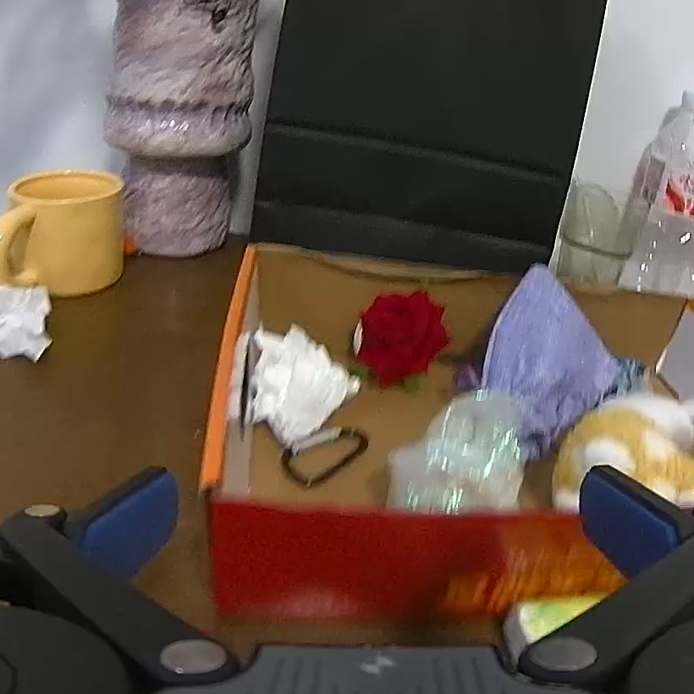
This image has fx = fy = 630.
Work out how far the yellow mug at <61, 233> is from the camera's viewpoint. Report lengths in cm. About 42.0 cm
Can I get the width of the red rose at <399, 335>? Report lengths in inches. About 2.0 in
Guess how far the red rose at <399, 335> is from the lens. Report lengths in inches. About 14.8 in
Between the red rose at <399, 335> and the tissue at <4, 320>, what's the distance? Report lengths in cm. About 26.2 cm
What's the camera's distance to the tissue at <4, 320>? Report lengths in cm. About 36.9 cm
